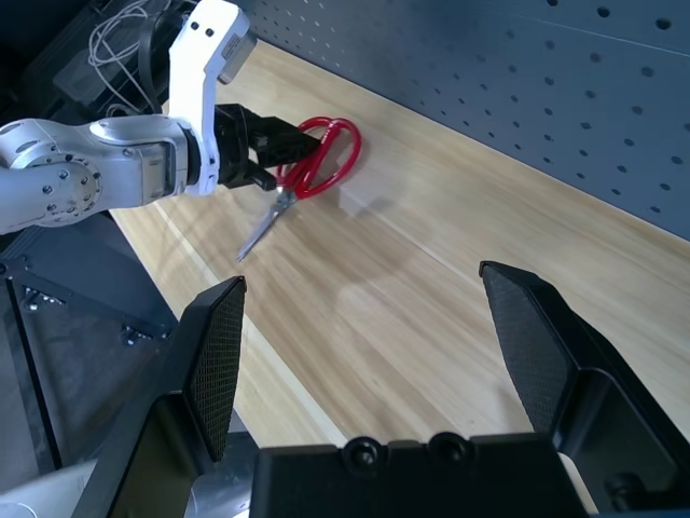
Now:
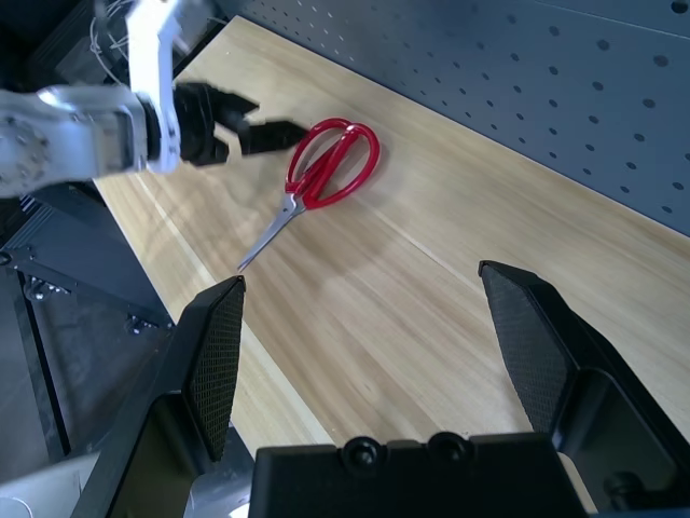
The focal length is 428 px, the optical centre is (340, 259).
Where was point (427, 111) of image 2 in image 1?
[426, 120]
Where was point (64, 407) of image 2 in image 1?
[55, 421]
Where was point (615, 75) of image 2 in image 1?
[606, 84]
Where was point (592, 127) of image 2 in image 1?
[585, 133]
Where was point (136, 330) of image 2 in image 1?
[130, 341]
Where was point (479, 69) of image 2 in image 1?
[478, 80]
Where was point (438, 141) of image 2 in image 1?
[437, 149]
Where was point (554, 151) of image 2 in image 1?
[548, 156]
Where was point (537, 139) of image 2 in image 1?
[533, 145]
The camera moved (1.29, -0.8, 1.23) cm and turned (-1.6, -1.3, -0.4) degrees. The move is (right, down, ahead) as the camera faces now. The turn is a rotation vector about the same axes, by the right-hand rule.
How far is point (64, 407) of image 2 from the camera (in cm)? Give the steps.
Match in image 1: (55, 421)
Lens distortion: small
Corrected for the turn = (55, 421) rotated by (1.6, 1.3, 0.4) degrees = (70, 403)
Disparity in x = 70 − 64 = 6 px, too small to triangulate
Depth ≈ 129.3 cm
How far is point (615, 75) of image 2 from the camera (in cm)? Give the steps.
Match in image 1: (606, 84)
Lens distortion: small
Corrected for the turn = (606, 84) rotated by (1.6, 1.3, 0.4) degrees = (624, 69)
Disparity in x = 624 − 615 = 9 px, too small to triangulate
Depth ≈ 19.6 cm
